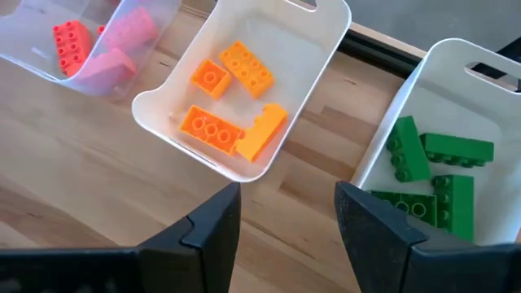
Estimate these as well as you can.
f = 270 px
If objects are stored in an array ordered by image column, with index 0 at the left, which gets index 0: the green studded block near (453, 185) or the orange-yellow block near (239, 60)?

The orange-yellow block

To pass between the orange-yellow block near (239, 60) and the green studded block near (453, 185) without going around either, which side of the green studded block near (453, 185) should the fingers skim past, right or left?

Left

